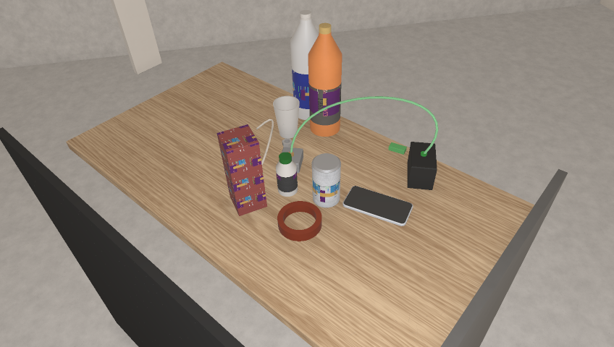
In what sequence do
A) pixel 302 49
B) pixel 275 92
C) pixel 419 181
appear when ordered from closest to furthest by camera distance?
pixel 419 181, pixel 302 49, pixel 275 92

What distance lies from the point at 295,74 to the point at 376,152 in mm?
316

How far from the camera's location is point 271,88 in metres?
1.459

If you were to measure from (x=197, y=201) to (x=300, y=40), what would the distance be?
1.627ft

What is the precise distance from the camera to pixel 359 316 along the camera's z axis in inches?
33.40

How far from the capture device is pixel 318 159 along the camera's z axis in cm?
100.4

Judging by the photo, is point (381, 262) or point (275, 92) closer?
point (381, 262)

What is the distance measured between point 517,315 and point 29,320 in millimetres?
1981

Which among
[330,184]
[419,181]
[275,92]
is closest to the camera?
[330,184]

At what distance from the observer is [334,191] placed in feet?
3.358

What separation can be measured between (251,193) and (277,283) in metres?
0.220

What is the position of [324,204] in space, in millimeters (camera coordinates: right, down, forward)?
(40, 75, 1047)

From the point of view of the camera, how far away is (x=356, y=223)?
101.9 centimetres

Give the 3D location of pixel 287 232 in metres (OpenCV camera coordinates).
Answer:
(-0.044, 0.131, 0.977)

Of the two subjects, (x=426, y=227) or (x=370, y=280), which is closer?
(x=370, y=280)

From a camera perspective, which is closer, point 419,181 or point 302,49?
point 419,181

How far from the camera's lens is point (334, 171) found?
0.981 m

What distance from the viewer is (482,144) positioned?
8.401 ft

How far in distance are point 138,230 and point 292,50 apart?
138.0 centimetres

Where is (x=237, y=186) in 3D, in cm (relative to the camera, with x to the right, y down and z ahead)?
(-15.5, 2.8, 98.2)

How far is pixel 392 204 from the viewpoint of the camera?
1.050 m

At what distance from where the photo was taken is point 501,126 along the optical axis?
8.798 feet

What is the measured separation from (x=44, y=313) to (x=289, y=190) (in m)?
1.400
